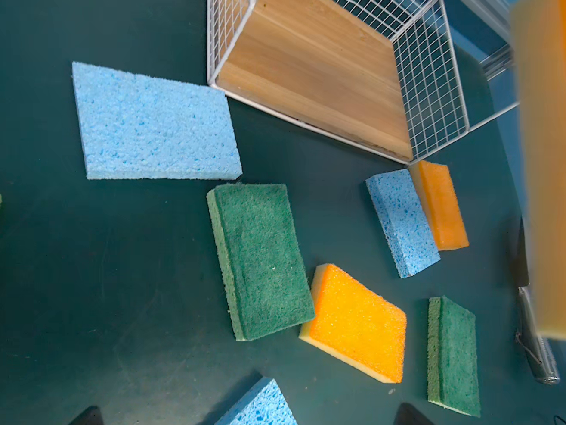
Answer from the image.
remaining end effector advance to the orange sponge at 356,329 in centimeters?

around 13.8 cm

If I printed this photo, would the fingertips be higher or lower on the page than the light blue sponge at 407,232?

lower

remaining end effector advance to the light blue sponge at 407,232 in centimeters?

around 24.7 cm

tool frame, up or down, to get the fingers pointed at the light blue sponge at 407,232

down

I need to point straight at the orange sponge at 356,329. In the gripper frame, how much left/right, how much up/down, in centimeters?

9.6 cm right, 9.9 cm down

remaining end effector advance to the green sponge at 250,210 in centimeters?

around 15.3 cm

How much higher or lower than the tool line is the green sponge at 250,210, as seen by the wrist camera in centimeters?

0.2 cm up

